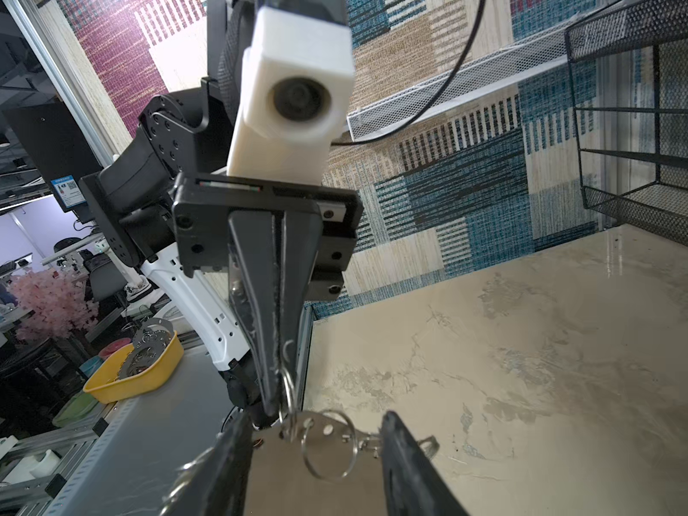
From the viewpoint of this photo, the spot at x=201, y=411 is 597mm away.
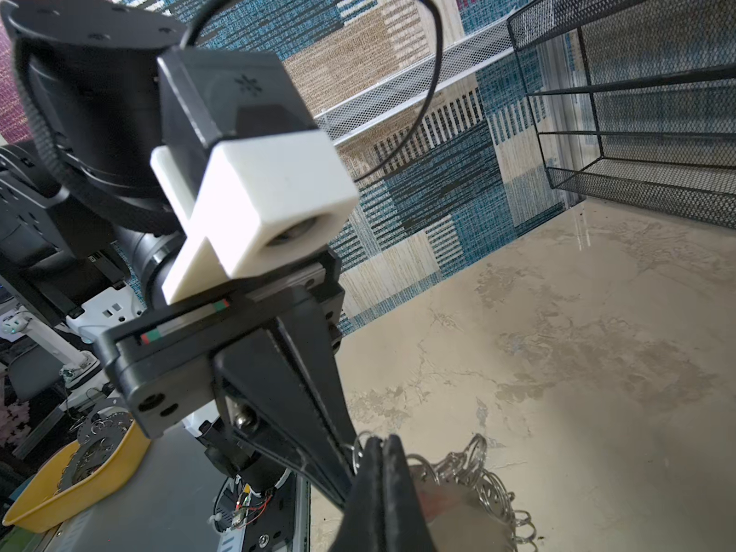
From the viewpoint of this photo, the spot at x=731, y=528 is 229mm away.
